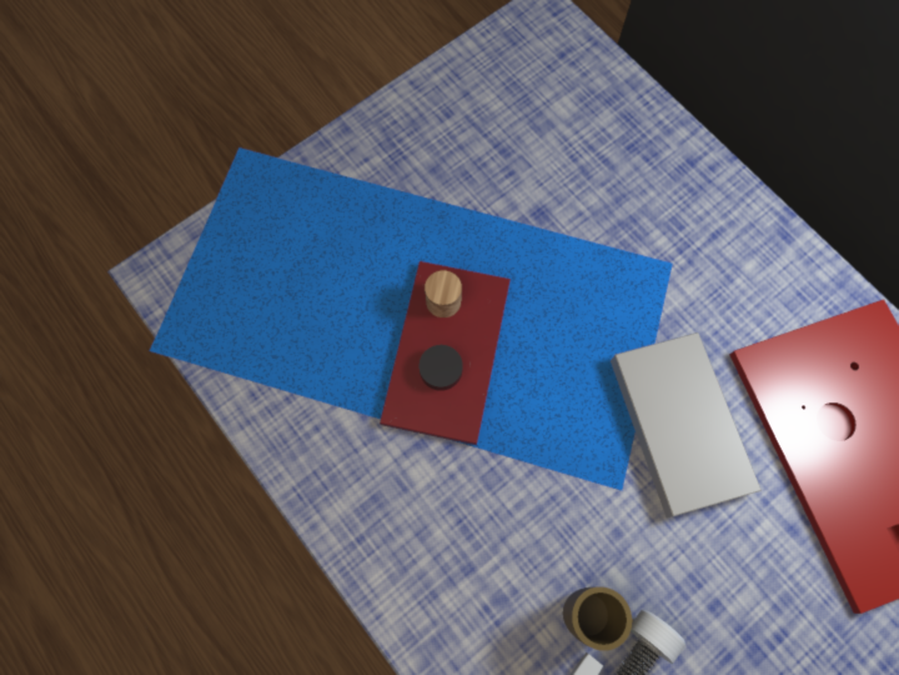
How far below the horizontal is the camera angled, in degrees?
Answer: 72
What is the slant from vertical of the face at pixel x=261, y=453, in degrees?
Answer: 90
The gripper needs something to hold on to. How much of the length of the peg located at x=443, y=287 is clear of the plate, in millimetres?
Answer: 32
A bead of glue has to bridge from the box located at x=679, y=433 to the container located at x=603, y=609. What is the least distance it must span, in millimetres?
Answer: 78
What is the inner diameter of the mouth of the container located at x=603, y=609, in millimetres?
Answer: 34
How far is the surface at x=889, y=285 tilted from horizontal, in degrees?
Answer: 90
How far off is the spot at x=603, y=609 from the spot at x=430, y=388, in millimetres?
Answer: 217
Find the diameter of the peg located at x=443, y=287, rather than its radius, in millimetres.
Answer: 30
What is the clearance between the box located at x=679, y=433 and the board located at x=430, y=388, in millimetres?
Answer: 97
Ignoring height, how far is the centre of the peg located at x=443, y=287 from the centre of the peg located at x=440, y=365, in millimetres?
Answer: 61
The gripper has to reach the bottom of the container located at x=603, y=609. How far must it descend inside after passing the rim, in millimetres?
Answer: 55
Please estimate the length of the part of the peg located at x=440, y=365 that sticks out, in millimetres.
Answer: 13
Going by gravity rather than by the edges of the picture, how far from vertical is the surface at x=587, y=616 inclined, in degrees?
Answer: 90
